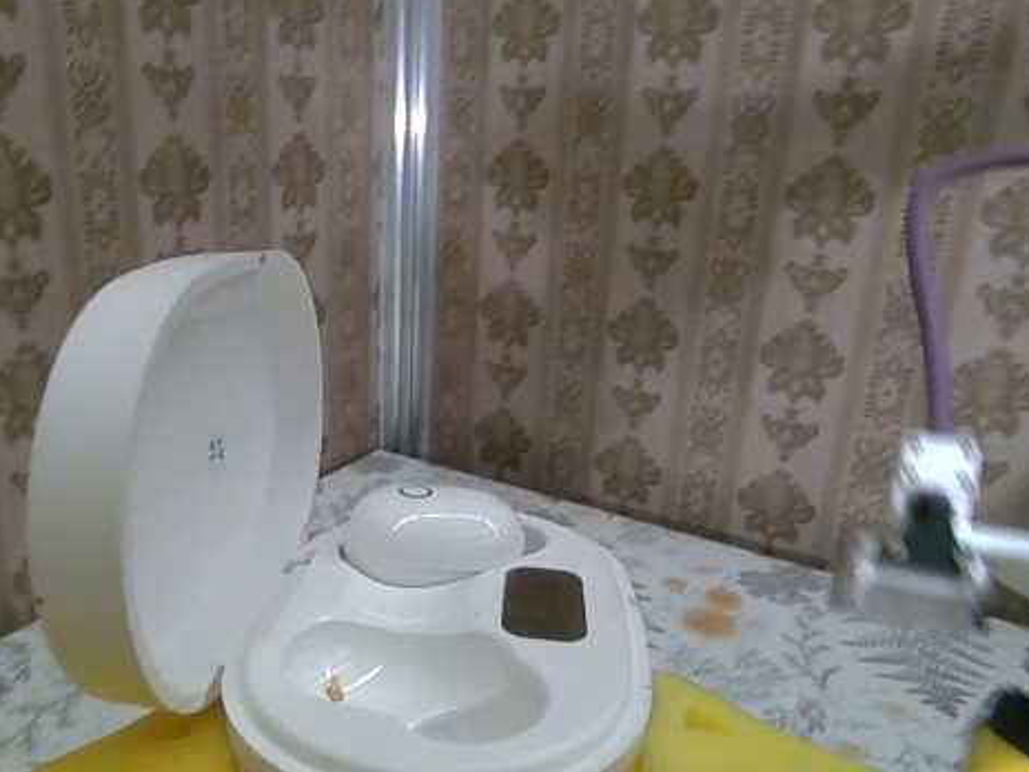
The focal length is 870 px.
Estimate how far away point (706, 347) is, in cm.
77.6
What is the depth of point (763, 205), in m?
0.72
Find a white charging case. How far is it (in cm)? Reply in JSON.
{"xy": [437, 737], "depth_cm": 7.3}
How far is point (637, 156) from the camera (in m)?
0.77
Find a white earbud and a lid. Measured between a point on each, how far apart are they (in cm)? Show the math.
White earbud: at (413, 537), depth ~ 9.5 cm
Lid: at (178, 440), depth ~ 8.6 cm
Offset in the image plane ~ 2.6 cm
Depth offset = 9.5 - 8.6 = 0.9 cm
Total distance = sqrt(offset in the image plane**2 + depth offset**2) = sqrt(2.6**2 + 0.9**2) = 2.8 cm
